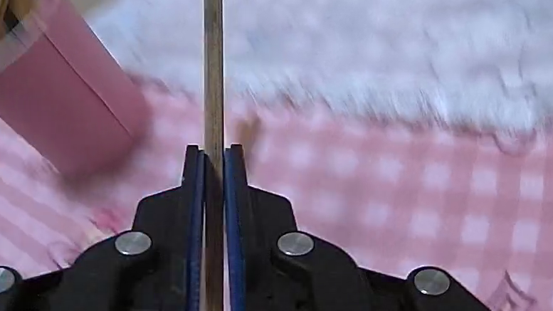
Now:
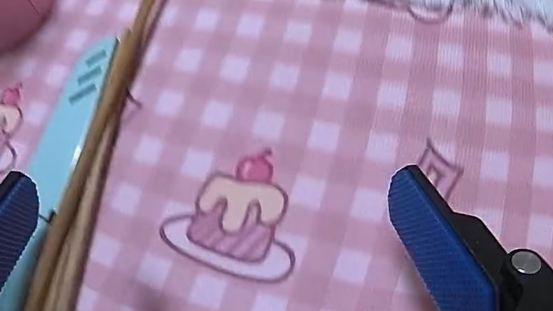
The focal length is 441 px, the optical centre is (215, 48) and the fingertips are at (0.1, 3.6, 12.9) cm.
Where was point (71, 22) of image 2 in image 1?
[165, 148]
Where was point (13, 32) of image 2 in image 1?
[106, 156]
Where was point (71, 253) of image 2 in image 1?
out of view
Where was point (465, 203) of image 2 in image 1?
out of view
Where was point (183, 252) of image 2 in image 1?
out of view
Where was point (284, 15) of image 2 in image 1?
[375, 149]
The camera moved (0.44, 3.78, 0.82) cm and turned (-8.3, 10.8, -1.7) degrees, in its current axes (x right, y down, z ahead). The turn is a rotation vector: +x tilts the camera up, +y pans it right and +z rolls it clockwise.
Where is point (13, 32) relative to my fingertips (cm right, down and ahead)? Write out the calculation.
Match in image 1: (106, 156)
Lens distortion: too large to triangulate
Depth ≈ 24.6 cm
Right of the camera ≈ -12.2 cm
Down from the camera ≈ -1.0 cm
From the fingertips = (right, down, depth) - fingertips = (-12.2, -1.0, 24.6) - (0.1, 3.6, 12.9) = (-12.3, -4.6, 11.7) cm
Between the fingers? no
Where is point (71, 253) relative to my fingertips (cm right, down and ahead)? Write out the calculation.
Match in image 1: out of view, so can't triangulate
Depth ≈ 16.5 cm
Right of the camera ≈ -6.1 cm
Down from the camera ≈ 8.7 cm
From the fingertips = (right, down, depth) - fingertips = (-6.1, 8.7, 16.5) - (0.1, 3.6, 12.9) = (-6.2, 5.1, 3.6) cm
Between the fingers? no
